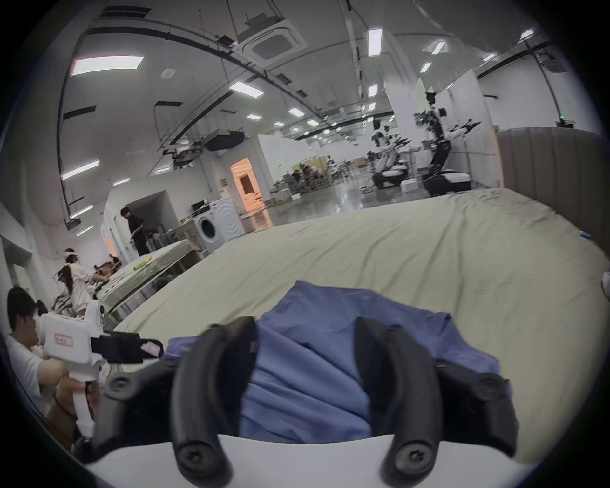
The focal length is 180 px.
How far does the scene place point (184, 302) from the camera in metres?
0.576

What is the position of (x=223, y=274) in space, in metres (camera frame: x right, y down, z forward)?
(-0.349, 0.126, 0.720)

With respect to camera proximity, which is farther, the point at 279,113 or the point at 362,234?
the point at 279,113

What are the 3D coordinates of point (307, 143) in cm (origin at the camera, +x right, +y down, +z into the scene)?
(13.0, -471.8, 757.4)

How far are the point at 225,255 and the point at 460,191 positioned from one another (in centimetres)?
271.6

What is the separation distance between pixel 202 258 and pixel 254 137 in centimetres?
669.1

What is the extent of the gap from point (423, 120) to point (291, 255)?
8.831 feet

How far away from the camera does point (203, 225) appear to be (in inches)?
110.86

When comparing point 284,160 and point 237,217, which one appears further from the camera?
point 284,160

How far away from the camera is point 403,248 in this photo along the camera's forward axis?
47.3 centimetres

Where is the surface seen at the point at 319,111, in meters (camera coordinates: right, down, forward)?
(0.704, -6.272, 7.061)

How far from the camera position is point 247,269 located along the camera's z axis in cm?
69.0

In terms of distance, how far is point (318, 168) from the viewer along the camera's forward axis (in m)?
7.005

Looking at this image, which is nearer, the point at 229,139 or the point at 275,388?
the point at 275,388

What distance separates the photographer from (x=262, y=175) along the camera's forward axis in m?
7.185

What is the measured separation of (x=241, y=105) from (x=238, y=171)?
3.232 m

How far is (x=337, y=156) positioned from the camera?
23.812 ft

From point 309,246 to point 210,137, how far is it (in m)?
7.202

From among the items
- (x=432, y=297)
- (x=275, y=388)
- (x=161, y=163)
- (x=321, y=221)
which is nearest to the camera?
(x=275, y=388)

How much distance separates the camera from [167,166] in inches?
226.41

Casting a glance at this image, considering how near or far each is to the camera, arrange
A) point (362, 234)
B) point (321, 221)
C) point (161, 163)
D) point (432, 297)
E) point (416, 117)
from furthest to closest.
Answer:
point (161, 163)
point (416, 117)
point (321, 221)
point (362, 234)
point (432, 297)

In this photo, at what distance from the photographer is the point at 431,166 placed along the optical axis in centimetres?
196.0

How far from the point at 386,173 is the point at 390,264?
3.750m
